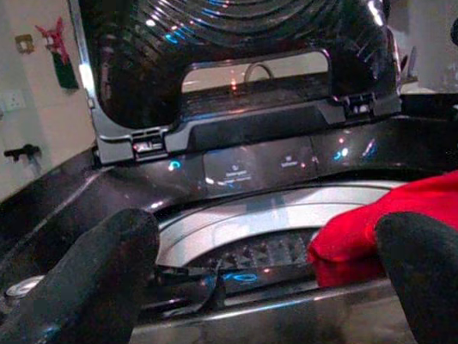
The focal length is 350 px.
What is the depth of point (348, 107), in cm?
51.4
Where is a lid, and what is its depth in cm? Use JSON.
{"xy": [145, 34], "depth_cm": 44.7}
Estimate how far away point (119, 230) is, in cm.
8.2
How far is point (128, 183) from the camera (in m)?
0.457
